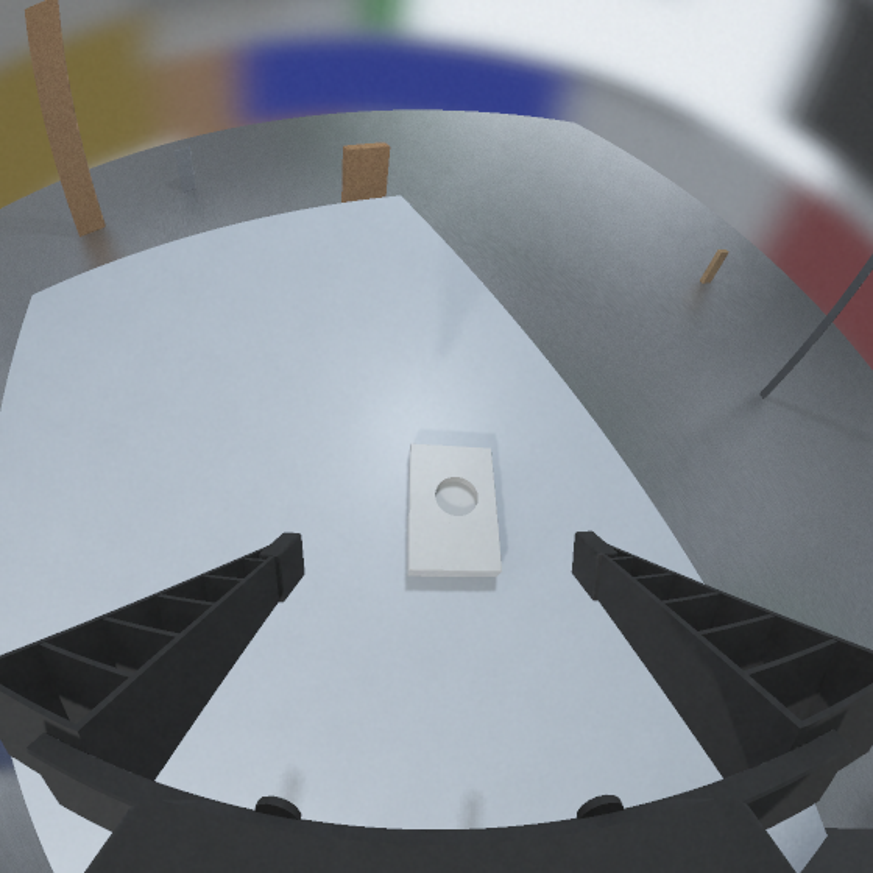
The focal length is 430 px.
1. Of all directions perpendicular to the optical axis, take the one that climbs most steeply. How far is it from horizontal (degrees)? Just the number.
35
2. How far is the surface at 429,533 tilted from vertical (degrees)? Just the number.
90
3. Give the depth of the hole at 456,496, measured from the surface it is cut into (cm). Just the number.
0.7
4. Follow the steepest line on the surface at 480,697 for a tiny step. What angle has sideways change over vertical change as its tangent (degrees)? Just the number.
90
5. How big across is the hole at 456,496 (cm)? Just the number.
3.3
